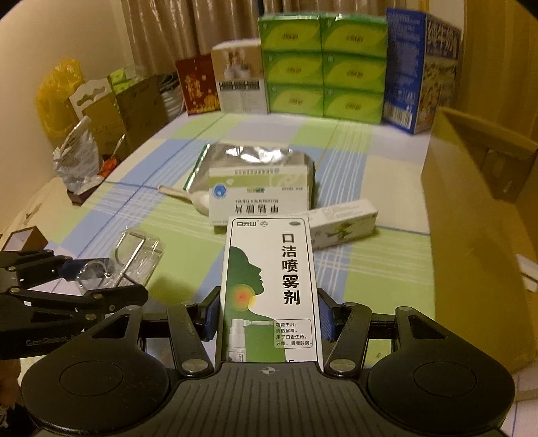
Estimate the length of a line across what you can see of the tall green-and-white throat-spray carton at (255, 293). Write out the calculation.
True size ≈ 5.0 cm
Edges: (220, 295), (316, 291)
Size in pixels = √((316 − 220)² + (295 − 291)²) = 96 px
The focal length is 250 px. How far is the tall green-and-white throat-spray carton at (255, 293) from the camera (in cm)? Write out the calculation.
Depth = focal length × true size ÷ size in pixels = 250 × 5.0 ÷ 96 = 13.0 cm
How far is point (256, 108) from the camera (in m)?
0.562
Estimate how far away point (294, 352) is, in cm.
10.7
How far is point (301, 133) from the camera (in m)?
0.479
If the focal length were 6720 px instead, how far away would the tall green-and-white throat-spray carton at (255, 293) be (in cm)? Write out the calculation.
Depth = focal length × true size ÷ size in pixels = 6720 × 5.0 ÷ 96 = 350.0 cm
